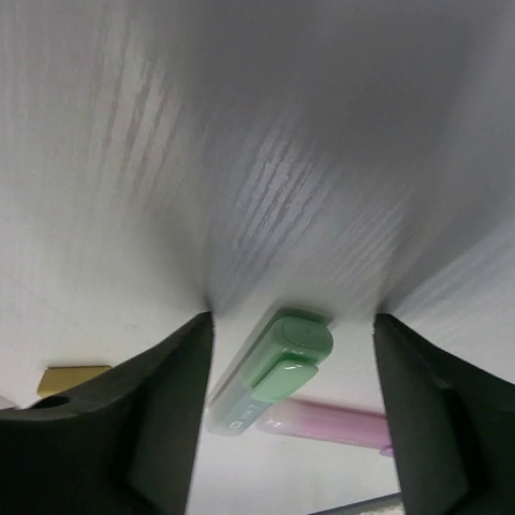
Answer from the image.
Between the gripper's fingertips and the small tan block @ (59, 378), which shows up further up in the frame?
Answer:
the gripper's fingertips
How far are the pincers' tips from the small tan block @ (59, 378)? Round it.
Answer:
5 in
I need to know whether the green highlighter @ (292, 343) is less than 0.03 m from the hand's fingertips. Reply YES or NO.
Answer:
YES
